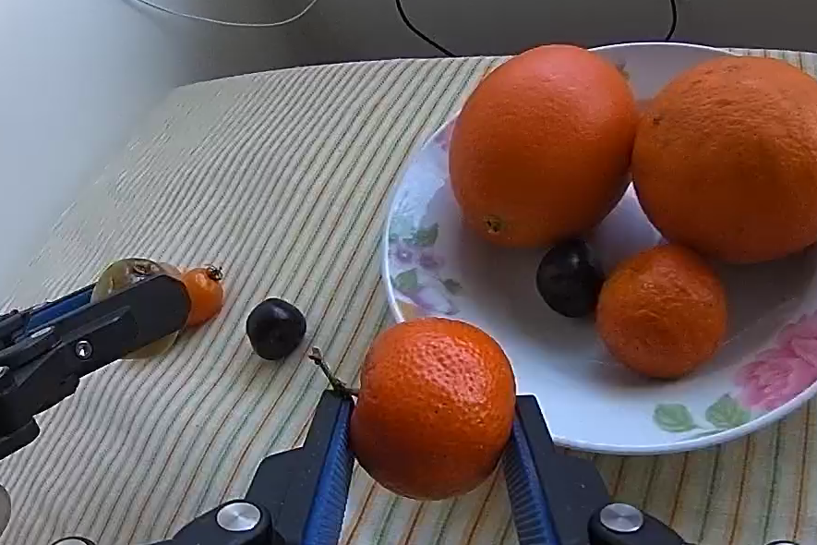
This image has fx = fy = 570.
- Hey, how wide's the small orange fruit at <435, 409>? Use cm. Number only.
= 3.0
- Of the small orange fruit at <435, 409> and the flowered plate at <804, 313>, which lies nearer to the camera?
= small orange fruit
